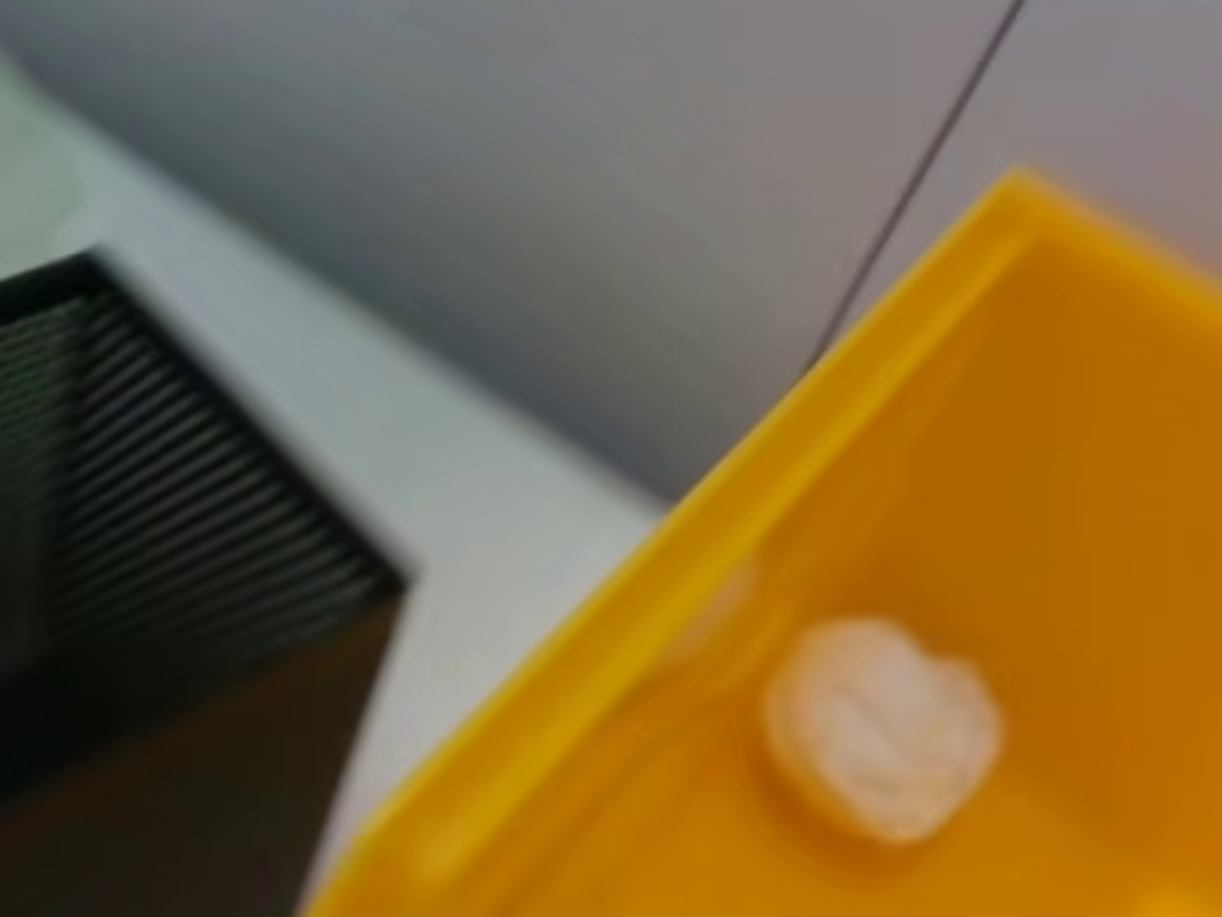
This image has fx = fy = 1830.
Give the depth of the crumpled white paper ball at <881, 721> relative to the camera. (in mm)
Close to 344 mm.
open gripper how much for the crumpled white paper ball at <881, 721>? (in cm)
About 4.2 cm.
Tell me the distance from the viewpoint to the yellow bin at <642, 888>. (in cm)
The yellow bin at <642, 888> sits about 32.8 cm away.
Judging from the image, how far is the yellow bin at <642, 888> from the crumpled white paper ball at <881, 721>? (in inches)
Close to 2.2 in.
